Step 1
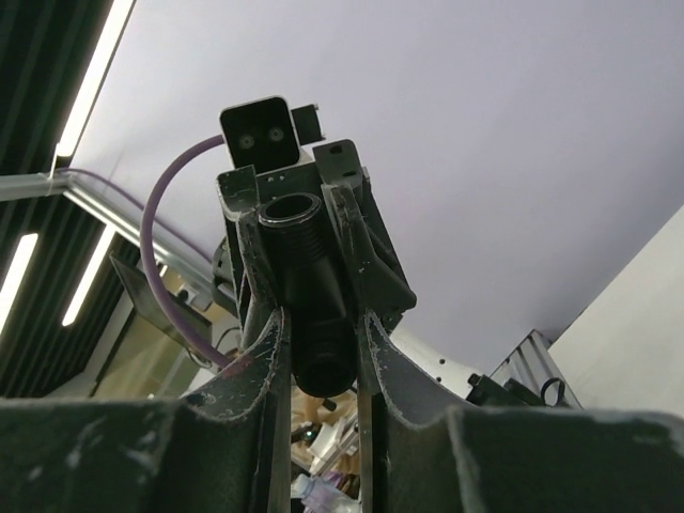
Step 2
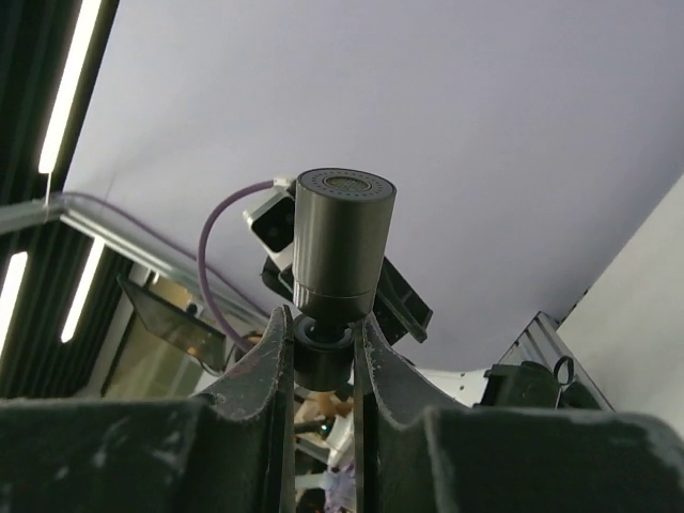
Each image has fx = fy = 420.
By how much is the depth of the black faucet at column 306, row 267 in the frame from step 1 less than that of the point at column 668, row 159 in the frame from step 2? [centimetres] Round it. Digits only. 53
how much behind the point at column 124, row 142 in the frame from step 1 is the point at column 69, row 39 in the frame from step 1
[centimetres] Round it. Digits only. 118
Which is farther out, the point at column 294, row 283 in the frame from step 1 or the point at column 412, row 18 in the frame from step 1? point at column 412, row 18 in the frame from step 1
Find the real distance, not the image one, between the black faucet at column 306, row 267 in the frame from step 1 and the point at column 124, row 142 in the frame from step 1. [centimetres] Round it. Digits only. 83
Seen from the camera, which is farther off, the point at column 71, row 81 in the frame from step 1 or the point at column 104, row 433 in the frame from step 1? point at column 71, row 81 in the frame from step 1
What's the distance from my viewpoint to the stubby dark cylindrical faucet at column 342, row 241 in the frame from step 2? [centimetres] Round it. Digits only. 11
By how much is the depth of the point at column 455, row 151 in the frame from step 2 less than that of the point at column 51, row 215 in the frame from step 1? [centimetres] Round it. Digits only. 206
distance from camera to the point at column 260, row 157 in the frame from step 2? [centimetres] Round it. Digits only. 76
